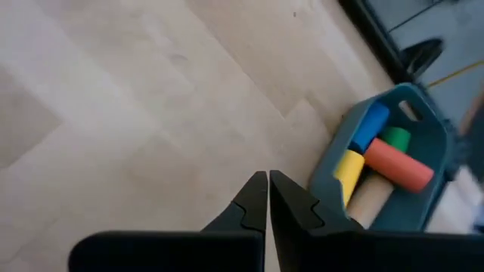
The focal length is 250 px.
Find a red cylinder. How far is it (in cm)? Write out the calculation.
Location: (405, 171)
Edges: (367, 149), (427, 183)
Apparent span = sqrt((427 - 367)^2 + (183 - 149)^2) = 69 px
Real span ≈ 7.0 cm
Distance = focal length * real span / apparent span = 250 * 7.0 / 69 = 25.4 cm
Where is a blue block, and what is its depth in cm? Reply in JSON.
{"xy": [372, 124], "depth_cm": 26.4}
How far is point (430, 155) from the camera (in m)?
0.28
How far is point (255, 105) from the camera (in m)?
0.25
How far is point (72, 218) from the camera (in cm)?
18.0
